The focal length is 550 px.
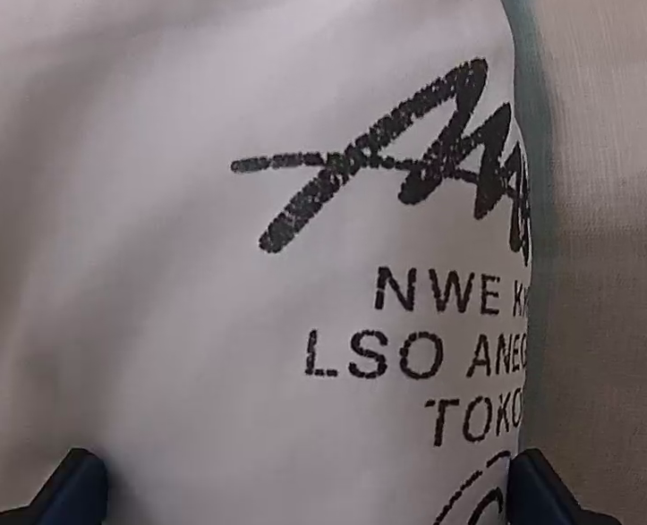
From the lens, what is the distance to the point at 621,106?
110mm

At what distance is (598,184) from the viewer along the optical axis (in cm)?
11.3

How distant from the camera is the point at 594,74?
4.51 inches

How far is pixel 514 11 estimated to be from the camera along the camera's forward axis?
0.433 feet

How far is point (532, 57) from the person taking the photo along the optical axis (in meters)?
0.127
